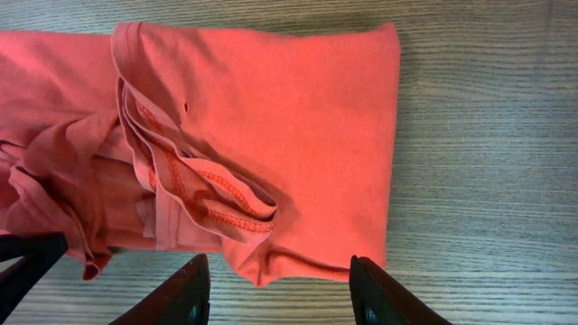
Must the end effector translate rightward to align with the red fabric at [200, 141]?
No

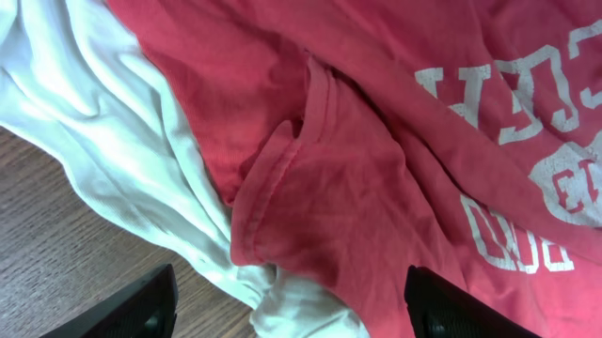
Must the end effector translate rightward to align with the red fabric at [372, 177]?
Yes

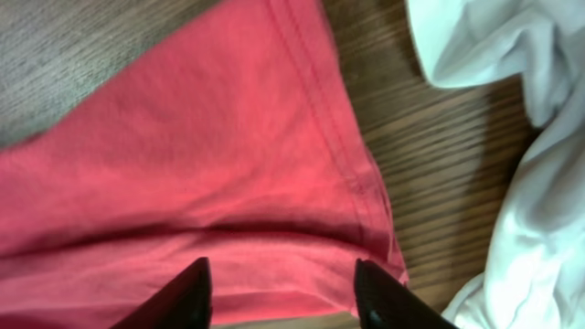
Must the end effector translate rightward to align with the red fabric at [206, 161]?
No

